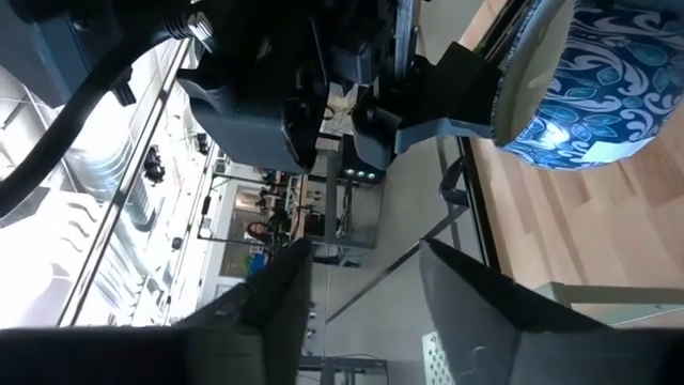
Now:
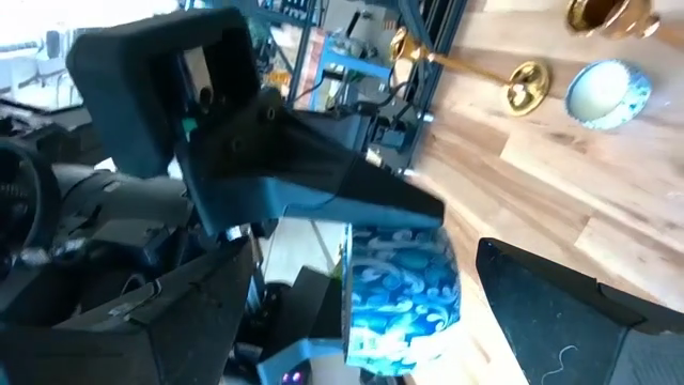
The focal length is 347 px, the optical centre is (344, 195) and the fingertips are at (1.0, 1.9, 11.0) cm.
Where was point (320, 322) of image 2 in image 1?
[461, 105]
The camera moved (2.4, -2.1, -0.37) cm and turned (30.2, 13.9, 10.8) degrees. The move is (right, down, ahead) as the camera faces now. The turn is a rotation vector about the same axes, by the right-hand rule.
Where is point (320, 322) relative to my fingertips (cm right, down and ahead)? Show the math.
Match in image 1: (461, 105)
Lens distortion: small
Without the rotation = (461, 105) rotated by (-30.2, -13.9, -10.8) degrees = (370, 280)
Shift in x = 370 - 320 = 50 px
Pixels from centre = 370 - 344 = 26 px
Depth = (focal length · move right - pixels from centre · move ahead) / shift = (347 · 2.4 - 26 · (-0.37)) / 50 = (832.8 - (-9.62)) / 50 = 842.42 / 50 = 16.8 cm
Right of the camera = (x - centre x) · depth / focal length = (320 - 344) · 16.8 / 347 = -1.2 cm
Down from the camera = (y - centre y) · depth / focal length = (322 - 195) · 16.8 / 347 = 6.1 cm
From the fingertips = (right, down, depth) - fingertips = (-1.2, 6.1, 16.8) - (1.0, 1.9, 11.0) = (-2.2, 4.2, 5.8) cm
Is that point where the fingertips would close? no
